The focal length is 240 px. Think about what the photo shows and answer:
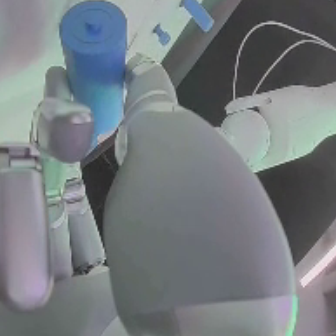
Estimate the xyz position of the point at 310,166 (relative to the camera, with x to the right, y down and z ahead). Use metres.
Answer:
(0.600, 0.008, 0.916)

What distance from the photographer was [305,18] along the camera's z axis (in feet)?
2.038

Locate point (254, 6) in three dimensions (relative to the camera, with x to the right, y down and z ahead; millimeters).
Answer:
(291, -388, 653)

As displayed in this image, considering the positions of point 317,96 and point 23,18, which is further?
point 317,96

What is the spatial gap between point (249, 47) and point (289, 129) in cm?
40.5

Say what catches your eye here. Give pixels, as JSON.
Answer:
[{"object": "blue cylinder", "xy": [96, 61]}]

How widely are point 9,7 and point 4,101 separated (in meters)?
0.069

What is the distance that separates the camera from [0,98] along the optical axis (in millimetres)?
134

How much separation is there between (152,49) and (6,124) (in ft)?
0.686

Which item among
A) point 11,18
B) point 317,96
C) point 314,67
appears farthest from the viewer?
point 314,67

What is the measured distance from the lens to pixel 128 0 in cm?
15.2

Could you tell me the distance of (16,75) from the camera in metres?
0.132

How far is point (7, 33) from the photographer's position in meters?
0.101

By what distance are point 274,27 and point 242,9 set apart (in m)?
0.109

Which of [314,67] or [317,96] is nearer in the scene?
[317,96]

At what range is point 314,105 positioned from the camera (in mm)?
383

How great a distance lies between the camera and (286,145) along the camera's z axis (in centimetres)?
39.0

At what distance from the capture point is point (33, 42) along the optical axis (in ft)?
0.409
